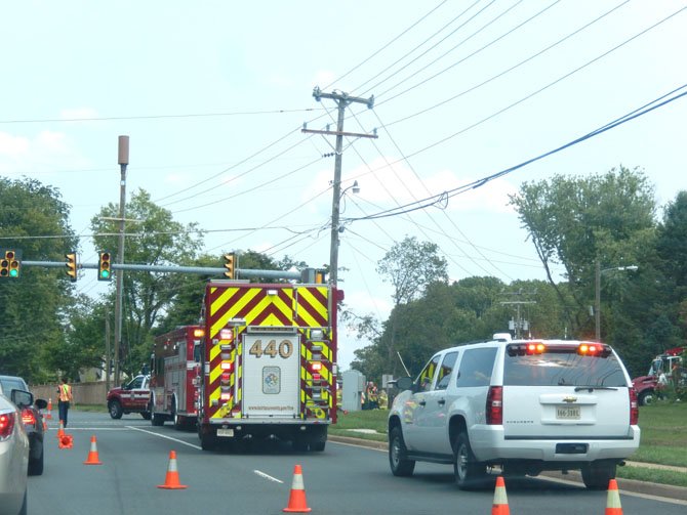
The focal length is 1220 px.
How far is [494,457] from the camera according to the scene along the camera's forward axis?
15.1 metres

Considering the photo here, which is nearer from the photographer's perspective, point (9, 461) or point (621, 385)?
point (9, 461)

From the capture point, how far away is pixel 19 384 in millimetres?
20062

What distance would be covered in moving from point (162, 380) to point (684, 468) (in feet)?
78.8

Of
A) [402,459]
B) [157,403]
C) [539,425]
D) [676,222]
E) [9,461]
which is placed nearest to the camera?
[9,461]

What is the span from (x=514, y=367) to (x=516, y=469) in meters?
1.32

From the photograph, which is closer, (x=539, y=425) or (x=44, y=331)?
(x=539, y=425)

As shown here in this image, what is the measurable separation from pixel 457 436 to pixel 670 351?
47.7m

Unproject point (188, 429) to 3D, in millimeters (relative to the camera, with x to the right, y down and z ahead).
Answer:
(-4727, 5242, 37219)

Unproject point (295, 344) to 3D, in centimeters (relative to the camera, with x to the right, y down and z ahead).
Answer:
(-95, 174, 2445)

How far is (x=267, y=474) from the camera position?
19.0 metres

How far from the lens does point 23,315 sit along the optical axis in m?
78.1

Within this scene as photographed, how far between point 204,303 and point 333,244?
1425cm

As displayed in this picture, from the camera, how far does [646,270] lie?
7519 centimetres

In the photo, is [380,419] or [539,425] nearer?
[539,425]

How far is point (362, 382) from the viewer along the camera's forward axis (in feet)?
165

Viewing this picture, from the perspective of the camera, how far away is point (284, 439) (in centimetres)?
2773

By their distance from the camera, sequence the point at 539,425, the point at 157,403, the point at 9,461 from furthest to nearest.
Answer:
the point at 157,403 → the point at 539,425 → the point at 9,461

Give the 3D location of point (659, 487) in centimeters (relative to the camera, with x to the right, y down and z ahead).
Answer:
(395, 288, 1526)

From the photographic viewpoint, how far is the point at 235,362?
23984mm

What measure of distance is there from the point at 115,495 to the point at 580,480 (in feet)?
22.0

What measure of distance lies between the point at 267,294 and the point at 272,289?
0.49 ft

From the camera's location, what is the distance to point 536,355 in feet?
50.5
